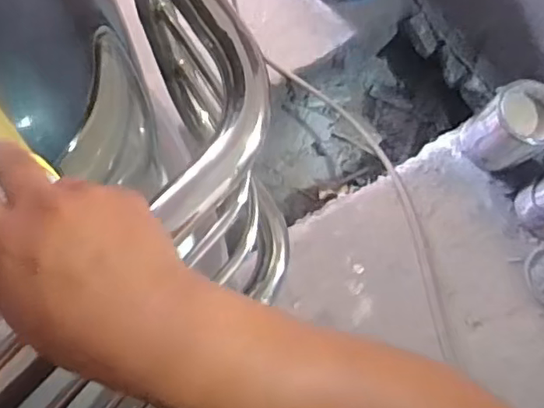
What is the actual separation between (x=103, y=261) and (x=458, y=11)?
1.687m

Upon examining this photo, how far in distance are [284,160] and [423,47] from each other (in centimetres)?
56.0

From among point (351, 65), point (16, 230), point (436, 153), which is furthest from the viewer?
point (351, 65)

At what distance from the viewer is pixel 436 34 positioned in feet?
5.875

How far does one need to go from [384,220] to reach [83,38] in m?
1.163

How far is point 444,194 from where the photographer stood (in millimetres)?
1595

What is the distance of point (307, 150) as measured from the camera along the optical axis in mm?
1822

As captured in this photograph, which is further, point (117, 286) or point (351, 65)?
point (351, 65)

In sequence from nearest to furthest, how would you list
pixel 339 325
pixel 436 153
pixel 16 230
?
pixel 16 230 < pixel 339 325 < pixel 436 153

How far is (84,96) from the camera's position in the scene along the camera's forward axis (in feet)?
1.490

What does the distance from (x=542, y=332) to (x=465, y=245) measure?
0.262m

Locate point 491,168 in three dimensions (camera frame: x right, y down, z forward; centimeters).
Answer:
(56.6, -9.9, 160.7)

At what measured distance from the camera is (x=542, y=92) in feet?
5.015

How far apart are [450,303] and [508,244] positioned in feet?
0.776

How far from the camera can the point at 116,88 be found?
1.688ft

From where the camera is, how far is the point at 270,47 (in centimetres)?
160.5

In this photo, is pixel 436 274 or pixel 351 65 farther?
pixel 351 65

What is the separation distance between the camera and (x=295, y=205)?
175.9 centimetres

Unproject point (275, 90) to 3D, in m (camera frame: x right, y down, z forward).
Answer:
(0.008, -0.336, 1.716)

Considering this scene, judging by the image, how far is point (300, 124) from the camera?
1.826 m

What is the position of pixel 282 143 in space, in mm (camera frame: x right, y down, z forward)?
(29, -189, 1806)

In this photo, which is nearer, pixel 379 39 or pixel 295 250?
pixel 295 250

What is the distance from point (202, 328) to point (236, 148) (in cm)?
17.8
